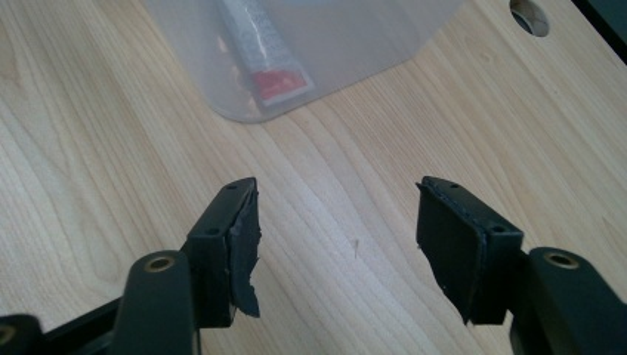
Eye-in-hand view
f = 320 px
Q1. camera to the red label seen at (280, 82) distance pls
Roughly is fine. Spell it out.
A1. Nineteen centimetres

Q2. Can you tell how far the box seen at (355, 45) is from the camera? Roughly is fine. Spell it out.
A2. Twenty-two centimetres

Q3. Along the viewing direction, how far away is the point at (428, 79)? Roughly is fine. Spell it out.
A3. Twenty-four centimetres

